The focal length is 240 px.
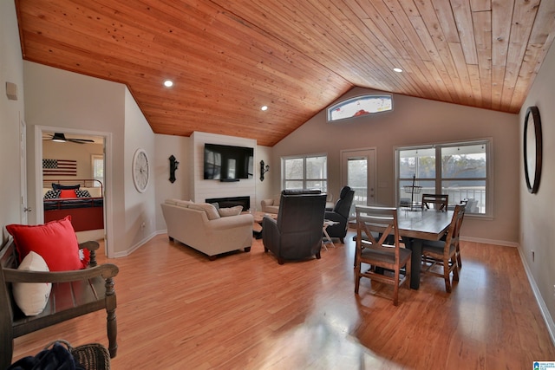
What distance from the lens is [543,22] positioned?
6.07ft

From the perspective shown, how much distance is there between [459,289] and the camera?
2.81 m

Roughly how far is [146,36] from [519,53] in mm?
4401

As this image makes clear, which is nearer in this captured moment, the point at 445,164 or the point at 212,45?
the point at 212,45

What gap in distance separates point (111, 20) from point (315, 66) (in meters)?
3.37

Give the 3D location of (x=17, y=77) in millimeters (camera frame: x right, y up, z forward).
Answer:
(-3009, 1246, 2793)

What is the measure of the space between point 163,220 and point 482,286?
6095 mm

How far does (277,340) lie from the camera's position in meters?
1.94

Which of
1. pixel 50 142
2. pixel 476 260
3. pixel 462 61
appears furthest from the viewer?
pixel 50 142

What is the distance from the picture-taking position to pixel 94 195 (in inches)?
309

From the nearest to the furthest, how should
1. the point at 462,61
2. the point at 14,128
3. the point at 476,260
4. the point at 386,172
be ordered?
1. the point at 14,128
2. the point at 462,61
3. the point at 476,260
4. the point at 386,172

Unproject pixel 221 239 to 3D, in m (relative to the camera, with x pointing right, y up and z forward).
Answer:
(-0.90, -0.88, 3.88)

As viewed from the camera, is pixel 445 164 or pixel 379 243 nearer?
pixel 379 243

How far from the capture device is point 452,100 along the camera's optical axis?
4.80m

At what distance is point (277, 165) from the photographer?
8383 mm

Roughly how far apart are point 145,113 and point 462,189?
6847 millimetres

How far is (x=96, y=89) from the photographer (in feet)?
12.4

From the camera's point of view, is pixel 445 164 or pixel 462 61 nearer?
pixel 462 61

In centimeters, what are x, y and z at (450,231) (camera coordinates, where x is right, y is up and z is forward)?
(191, -52, 266)

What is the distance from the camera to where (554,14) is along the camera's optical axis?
1741mm

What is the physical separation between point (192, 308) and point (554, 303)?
10.3ft

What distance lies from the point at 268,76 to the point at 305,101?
168cm

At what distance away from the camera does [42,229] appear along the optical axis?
1.95 metres
